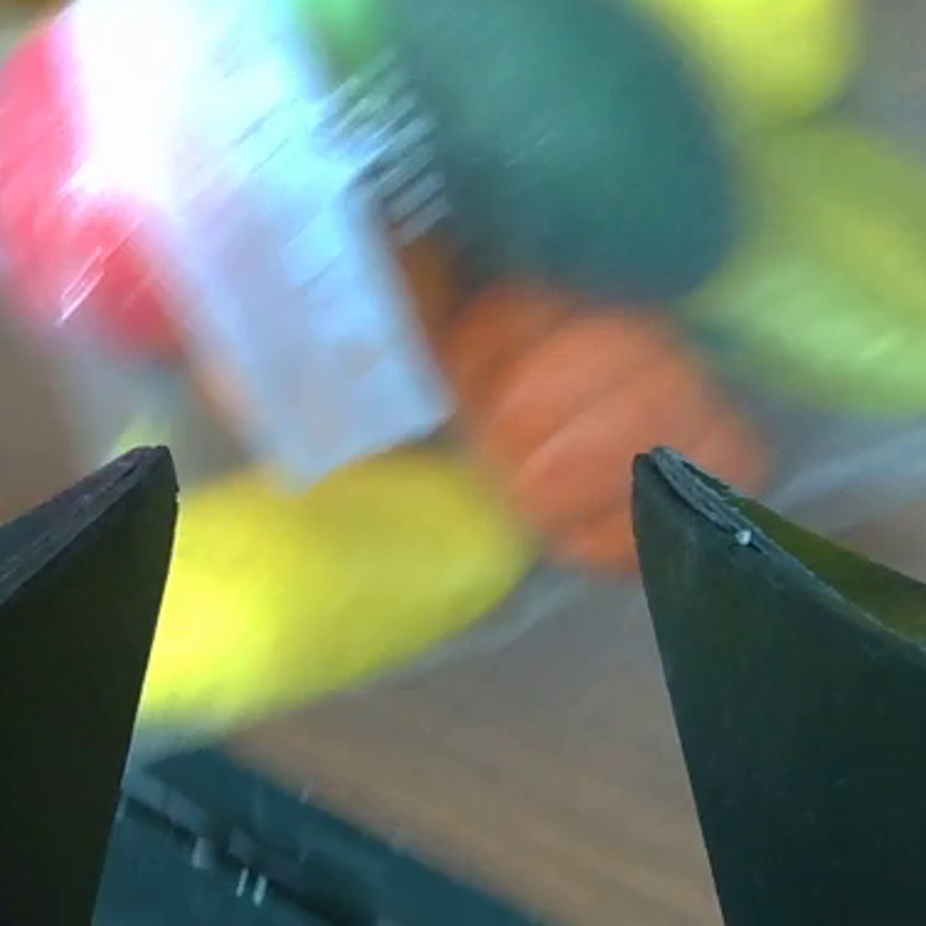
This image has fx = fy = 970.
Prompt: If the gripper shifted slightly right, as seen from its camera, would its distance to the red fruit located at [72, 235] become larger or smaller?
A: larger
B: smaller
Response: A: larger

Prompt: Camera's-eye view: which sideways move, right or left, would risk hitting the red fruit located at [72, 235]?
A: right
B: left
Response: B: left

